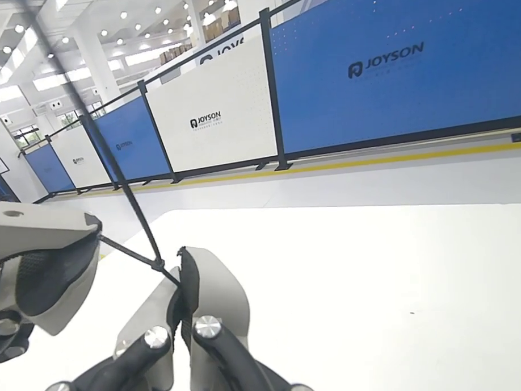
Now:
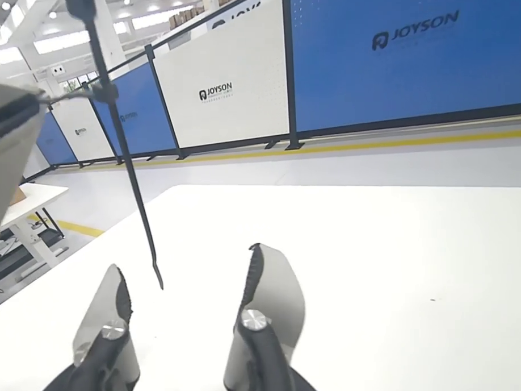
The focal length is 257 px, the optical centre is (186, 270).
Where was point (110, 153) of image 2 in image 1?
[107, 179]
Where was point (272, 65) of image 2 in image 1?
[257, 94]
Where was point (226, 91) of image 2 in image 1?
[215, 119]
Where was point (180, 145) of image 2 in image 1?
[174, 169]
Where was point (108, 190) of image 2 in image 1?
[106, 214]
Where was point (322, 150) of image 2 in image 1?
[309, 169]
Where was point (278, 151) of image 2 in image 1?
[268, 172]
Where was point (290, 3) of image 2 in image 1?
[270, 39]
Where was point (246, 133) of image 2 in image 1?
[237, 156]
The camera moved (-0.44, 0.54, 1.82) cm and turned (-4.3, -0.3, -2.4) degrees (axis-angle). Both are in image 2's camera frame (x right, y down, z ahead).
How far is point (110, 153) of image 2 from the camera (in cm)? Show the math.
Match in image 1: (107, 179)
Lens distortion: small
Without the rotation = (107, 179) rotated by (4.3, 0.3, 2.4) degrees = (110, 153)
Disparity in x = 110 - 110 = 0 px, too small to triangulate
Depth by eye ≈ 375.2 cm
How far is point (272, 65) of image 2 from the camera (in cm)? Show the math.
Match in image 1: (257, 94)
Lens distortion: small
Without the rotation = (257, 94) rotated by (4.3, 0.3, 2.4) degrees = (271, 67)
Disparity in y = 67 - 65 = 2 px, too small to triangulate
Depth by eye ≈ 201.1 cm
